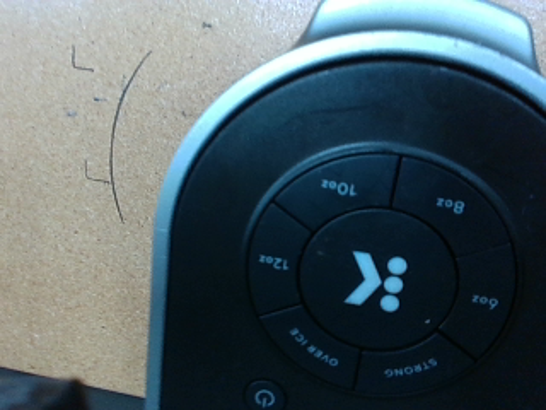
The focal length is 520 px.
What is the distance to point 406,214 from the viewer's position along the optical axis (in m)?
0.125

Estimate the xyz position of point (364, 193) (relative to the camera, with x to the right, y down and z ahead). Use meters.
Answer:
(0.020, -0.002, 0.125)

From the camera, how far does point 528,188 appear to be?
4.68 inches

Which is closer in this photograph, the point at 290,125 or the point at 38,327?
the point at 290,125

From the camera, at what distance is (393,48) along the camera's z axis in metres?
0.115

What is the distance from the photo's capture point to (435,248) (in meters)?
0.126

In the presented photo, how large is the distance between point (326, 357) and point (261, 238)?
37 mm

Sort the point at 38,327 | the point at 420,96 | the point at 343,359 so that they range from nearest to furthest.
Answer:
the point at 420,96 → the point at 343,359 → the point at 38,327

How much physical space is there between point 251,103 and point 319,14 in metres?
0.028

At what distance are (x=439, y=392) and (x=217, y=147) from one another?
8.6cm

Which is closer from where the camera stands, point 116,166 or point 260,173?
point 260,173

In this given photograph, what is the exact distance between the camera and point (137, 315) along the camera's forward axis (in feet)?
1.706

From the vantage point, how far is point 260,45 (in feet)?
1.378

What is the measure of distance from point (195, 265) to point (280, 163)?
0.037 m

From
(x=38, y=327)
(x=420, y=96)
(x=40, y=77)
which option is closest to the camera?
(x=420, y=96)

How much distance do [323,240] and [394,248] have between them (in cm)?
1.8

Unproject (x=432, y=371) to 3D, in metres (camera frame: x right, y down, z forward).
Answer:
(0.039, 0.043, 0.136)

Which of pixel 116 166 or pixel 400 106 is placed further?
pixel 116 166

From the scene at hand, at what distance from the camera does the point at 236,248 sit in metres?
0.135

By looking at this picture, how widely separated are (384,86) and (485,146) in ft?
0.086

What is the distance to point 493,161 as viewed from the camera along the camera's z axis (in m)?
0.119

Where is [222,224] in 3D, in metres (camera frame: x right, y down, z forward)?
(-0.015, 0.005, 0.134)

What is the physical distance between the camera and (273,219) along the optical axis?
0.429ft
